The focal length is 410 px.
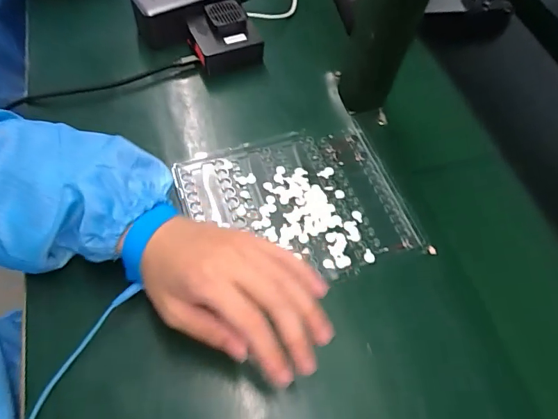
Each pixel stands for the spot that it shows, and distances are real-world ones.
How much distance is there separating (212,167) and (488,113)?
2.260ft

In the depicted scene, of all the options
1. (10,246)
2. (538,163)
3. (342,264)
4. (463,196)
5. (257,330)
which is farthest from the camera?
(538,163)

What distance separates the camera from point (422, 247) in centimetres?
39.6

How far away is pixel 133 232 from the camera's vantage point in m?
0.30

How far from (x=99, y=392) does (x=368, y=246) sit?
10.31 inches

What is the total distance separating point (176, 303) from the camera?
0.27 metres

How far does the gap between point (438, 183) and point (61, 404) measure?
404 mm

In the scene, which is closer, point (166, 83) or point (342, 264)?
point (342, 264)

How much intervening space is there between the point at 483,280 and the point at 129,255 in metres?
0.32

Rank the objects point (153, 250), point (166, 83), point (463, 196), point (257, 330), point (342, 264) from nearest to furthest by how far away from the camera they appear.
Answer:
1. point (257, 330)
2. point (153, 250)
3. point (342, 264)
4. point (463, 196)
5. point (166, 83)

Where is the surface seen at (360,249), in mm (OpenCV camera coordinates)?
(78, 38, 391)

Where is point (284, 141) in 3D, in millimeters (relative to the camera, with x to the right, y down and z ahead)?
(6, -73, 440)

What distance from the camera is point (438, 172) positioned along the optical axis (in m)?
0.45

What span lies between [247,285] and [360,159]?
0.24m

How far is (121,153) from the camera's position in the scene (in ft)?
1.08

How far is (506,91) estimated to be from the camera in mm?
794

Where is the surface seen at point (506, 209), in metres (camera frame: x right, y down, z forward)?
(0.227, 0.000, 0.412)

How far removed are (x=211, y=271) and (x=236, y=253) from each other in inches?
0.93

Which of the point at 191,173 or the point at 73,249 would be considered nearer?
the point at 73,249

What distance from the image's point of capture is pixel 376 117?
46.9 centimetres

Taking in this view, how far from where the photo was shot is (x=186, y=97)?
1.563ft

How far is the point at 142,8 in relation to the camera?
46.3 cm

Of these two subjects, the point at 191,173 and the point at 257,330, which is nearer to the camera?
the point at 257,330
